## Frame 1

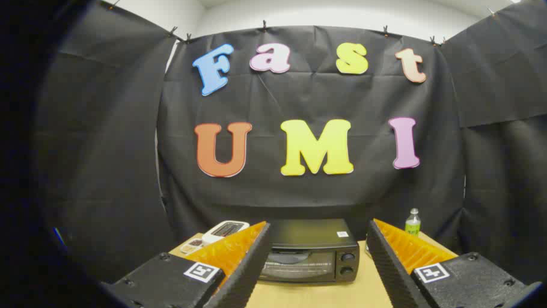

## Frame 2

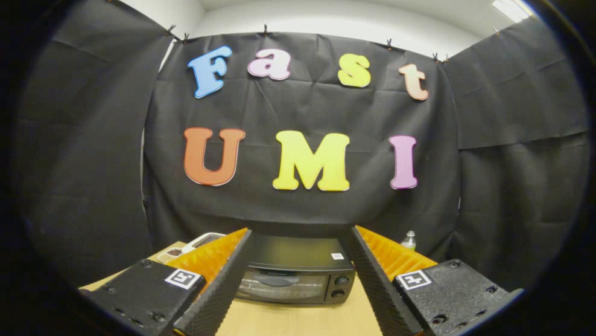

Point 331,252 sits 52.8 centimeters from the camera.
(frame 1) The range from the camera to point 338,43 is 105.1 centimeters.
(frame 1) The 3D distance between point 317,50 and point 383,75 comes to 45.1 centimeters.
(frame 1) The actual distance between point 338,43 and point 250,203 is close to 123.4 centimeters.
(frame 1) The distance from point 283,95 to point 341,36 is 66.6 centimeters.
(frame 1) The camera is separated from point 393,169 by 84.3 centimeters.
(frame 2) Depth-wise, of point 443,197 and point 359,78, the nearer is point 443,197.
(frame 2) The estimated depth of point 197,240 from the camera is 59.7 centimeters.
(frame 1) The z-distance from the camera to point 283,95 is 104.6 centimeters.
